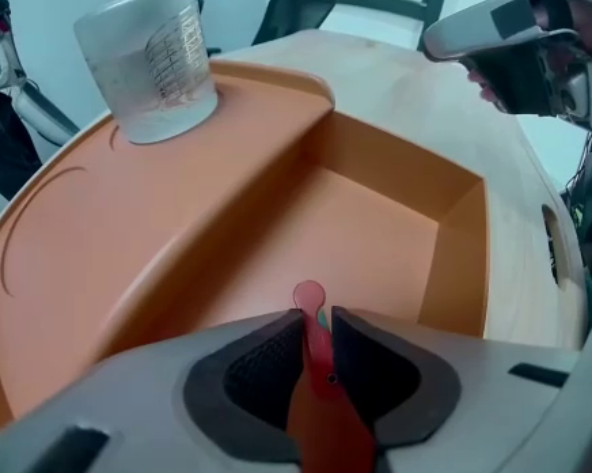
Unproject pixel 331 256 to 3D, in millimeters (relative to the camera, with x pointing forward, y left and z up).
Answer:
(135, -24, -13)

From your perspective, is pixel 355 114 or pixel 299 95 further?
pixel 355 114

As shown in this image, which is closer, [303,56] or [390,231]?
[390,231]

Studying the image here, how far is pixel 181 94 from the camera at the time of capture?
85 millimetres

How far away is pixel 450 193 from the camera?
120mm

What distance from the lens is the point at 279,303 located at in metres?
0.122

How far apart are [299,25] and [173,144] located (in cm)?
113.2

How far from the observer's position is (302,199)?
15.3cm

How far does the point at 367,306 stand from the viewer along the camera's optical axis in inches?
4.73

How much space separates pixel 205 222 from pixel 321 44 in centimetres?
65.8

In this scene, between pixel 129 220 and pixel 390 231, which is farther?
pixel 390 231

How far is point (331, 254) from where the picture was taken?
0.135 meters

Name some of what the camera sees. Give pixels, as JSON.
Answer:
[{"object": "red utility knife", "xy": [308, 299]}]

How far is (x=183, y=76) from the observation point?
79 millimetres

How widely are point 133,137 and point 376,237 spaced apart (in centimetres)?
16.8

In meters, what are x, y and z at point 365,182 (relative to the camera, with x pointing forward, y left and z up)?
(0.155, -0.056, 0.043)

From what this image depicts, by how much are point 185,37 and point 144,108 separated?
1.60 inches

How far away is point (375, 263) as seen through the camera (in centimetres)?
13.2
